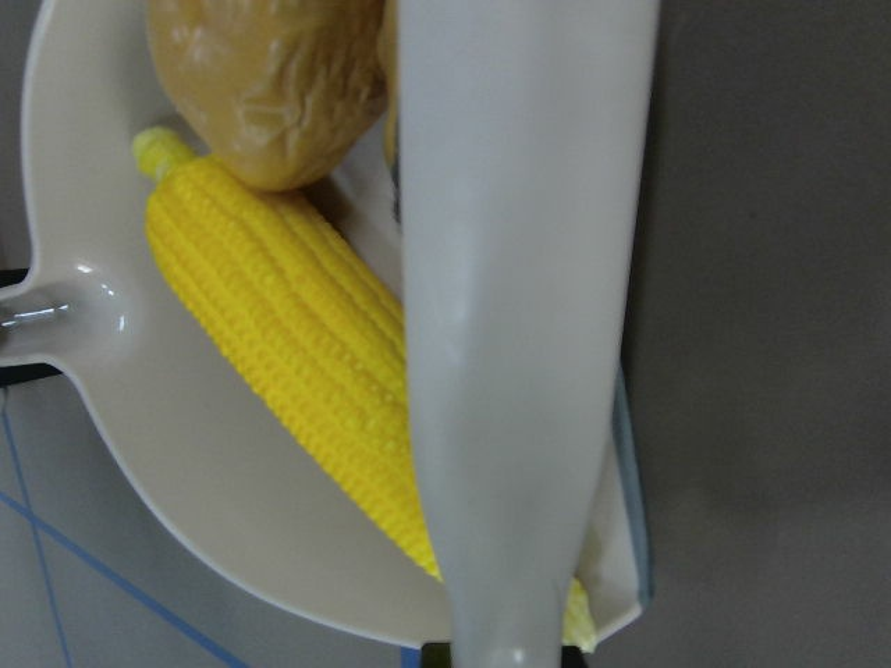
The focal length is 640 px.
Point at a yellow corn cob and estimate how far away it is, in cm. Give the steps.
Location: (273, 284)
Endpoints: (251, 388), (377, 280)
Size in the image = √((377 − 251)² + (388 − 280)²) = 166 px
Real size ≈ 5.1 cm
Depth = focal length × real size / size in the image = 640 × 5.1 / 166 = 19.7 cm
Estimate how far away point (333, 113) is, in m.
0.17
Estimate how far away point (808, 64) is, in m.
0.13
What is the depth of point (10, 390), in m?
0.47
